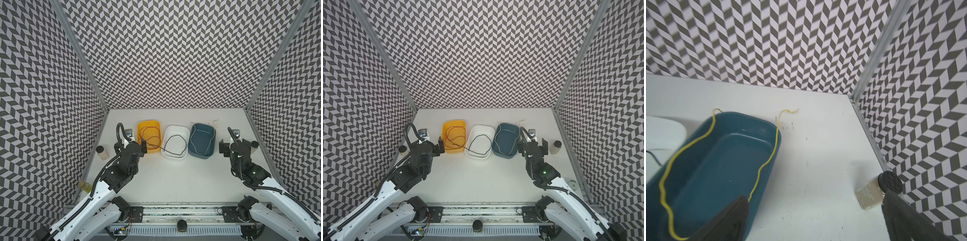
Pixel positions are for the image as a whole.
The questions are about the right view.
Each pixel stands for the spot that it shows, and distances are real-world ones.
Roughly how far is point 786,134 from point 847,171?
0.205 meters

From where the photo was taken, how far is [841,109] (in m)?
0.572

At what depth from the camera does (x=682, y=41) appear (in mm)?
454

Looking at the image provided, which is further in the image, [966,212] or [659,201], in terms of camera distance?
[966,212]

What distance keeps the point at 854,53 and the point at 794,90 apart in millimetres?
279

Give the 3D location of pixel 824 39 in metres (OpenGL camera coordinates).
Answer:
(0.066, 0.269, -0.481)

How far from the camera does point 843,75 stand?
22.94 inches

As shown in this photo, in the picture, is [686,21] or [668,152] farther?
[686,21]

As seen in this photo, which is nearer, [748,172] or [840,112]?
[748,172]

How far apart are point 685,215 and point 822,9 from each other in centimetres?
59.0

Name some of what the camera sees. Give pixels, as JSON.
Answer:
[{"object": "yellow cable", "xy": [776, 137]}]

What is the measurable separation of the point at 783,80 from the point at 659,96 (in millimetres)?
413

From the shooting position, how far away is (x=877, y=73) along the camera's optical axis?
1.750 ft

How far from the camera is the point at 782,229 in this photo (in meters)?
0.253

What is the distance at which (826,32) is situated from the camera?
0.467 m

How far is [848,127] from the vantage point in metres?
0.500

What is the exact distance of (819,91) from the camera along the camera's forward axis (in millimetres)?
631

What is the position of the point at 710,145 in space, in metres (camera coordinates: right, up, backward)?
(-0.229, -0.056, -0.320)
